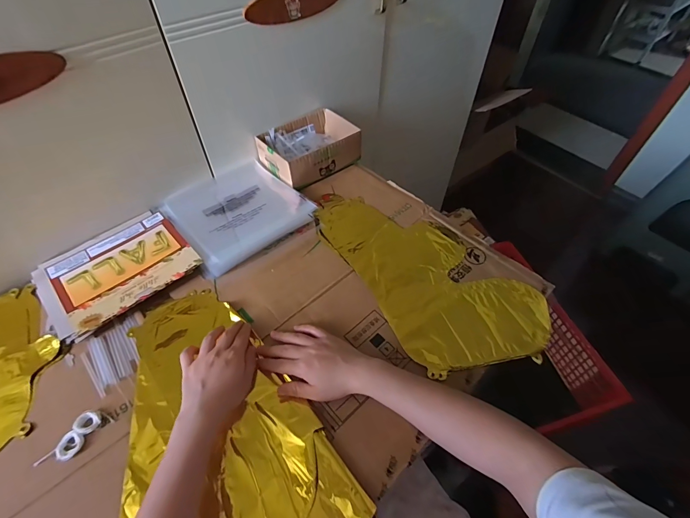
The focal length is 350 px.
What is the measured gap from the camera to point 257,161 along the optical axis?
2.404 ft

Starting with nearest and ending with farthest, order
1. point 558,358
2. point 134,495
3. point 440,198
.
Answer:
point 134,495 → point 558,358 → point 440,198

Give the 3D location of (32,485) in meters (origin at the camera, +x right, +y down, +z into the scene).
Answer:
(-0.352, 0.254, 0.393)

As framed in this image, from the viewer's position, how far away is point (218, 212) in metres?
0.642

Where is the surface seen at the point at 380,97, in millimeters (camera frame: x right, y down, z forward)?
(90, -412, 892)

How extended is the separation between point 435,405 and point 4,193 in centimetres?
69.2

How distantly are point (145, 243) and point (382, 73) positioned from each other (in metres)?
0.644

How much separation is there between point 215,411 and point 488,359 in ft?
1.190

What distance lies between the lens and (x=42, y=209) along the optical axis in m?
0.574

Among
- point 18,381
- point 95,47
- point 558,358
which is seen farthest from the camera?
point 558,358

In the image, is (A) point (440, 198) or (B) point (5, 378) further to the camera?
(A) point (440, 198)

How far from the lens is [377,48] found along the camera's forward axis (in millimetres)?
776

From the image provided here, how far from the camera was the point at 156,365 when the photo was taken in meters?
0.476

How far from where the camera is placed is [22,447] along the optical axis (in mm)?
414

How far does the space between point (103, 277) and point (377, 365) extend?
17.61 inches

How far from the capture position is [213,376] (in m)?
0.412

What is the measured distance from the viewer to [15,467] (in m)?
0.401

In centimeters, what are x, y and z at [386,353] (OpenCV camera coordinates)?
(5.9, 13.5, 49.9)

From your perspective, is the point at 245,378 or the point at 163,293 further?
the point at 163,293

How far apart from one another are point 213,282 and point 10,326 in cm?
30.0

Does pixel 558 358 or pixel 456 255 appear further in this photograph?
pixel 558 358

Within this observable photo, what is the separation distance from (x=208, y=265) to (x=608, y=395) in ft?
2.881

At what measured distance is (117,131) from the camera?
62.4 cm
